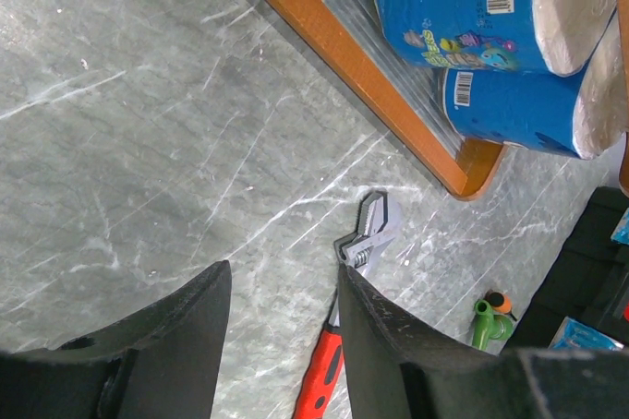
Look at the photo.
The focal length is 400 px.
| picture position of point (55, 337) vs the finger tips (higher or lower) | lower |
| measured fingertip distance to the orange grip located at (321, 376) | 24 cm |
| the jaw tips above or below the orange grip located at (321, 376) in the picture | above |
